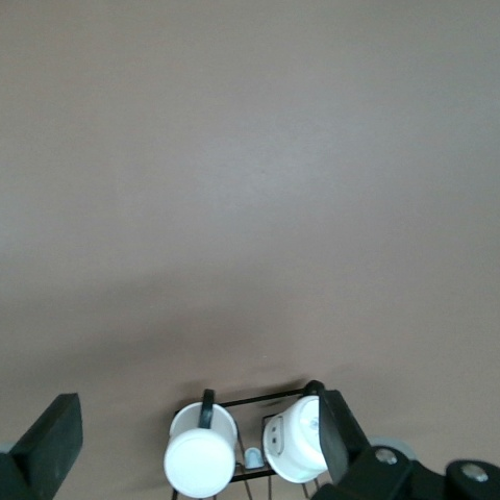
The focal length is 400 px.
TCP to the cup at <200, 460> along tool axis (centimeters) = 31
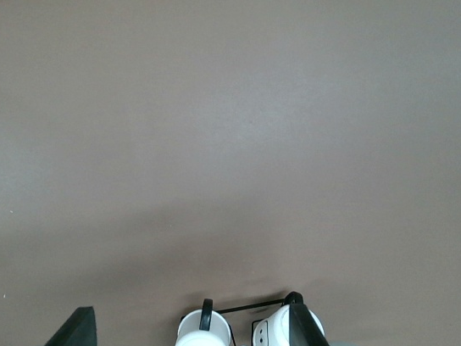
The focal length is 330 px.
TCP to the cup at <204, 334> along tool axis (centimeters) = 33
